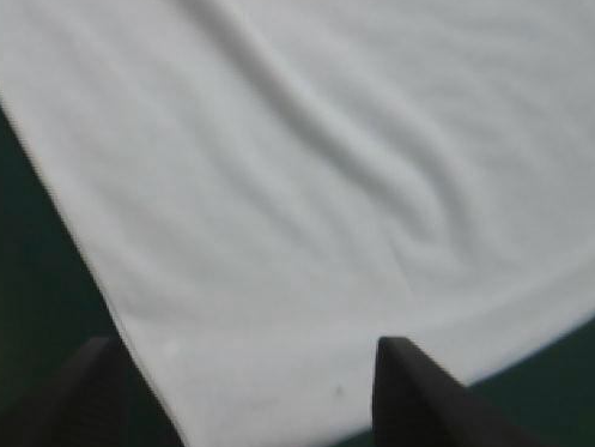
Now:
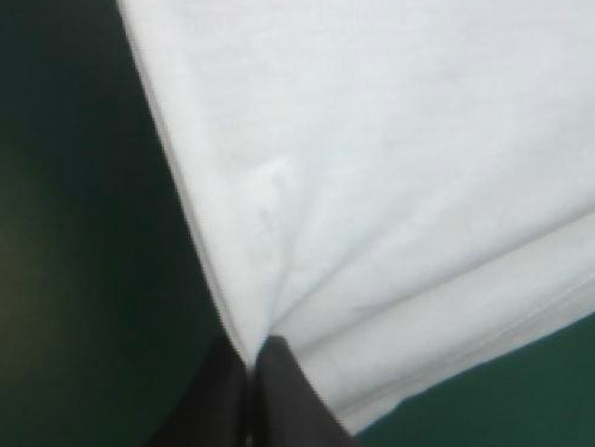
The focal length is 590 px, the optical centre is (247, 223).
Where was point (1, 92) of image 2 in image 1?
out of view
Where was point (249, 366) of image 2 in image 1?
on the gripper
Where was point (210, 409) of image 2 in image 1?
on the gripper
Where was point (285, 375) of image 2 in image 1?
on the gripper
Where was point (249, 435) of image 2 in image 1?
on the gripper
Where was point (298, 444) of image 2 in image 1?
on the gripper
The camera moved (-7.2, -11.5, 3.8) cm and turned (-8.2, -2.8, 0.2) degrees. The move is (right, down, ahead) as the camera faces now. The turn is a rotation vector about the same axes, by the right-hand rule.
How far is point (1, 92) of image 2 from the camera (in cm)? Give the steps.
Same point in image 1: out of view, so can't triangulate
Depth by eye ≈ 18.1 cm
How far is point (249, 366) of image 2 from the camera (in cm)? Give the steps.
Same point in image 1: it moves with the camera, so can't triangulate
Depth by eye ≈ 10.2 cm
